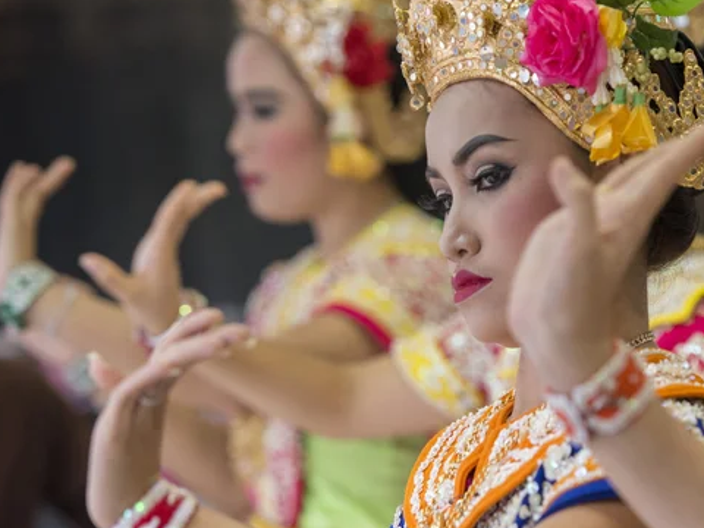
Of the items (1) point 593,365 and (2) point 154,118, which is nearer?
(1) point 593,365

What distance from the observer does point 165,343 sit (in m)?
2.38

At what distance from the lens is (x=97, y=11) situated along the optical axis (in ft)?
22.7

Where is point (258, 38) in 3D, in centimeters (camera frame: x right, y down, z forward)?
(-16, -40, 446)

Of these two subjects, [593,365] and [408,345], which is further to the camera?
[408,345]

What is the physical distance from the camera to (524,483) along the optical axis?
69.4 inches

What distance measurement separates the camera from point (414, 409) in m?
3.34

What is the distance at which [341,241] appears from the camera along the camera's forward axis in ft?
14.4

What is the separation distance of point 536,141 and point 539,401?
0.20 m

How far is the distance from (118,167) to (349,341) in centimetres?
310

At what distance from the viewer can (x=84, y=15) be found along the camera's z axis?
6946mm

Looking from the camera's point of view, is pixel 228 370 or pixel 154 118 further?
pixel 154 118

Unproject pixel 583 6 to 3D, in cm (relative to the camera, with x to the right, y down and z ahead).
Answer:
(17, -19, 186)

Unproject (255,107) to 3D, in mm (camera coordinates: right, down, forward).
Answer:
(-168, -273, 4423)

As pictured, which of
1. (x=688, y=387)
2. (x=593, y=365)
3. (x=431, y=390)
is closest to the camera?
(x=593, y=365)

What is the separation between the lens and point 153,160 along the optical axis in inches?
273

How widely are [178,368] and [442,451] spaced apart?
354 millimetres

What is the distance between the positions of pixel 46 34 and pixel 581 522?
5543 millimetres

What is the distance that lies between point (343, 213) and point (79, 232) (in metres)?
2.72

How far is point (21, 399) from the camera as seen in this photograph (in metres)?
4.71

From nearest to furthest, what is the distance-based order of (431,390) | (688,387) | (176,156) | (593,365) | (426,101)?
(593,365) → (688,387) → (426,101) → (431,390) → (176,156)

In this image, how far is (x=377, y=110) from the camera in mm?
4331

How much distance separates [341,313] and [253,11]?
2.27ft
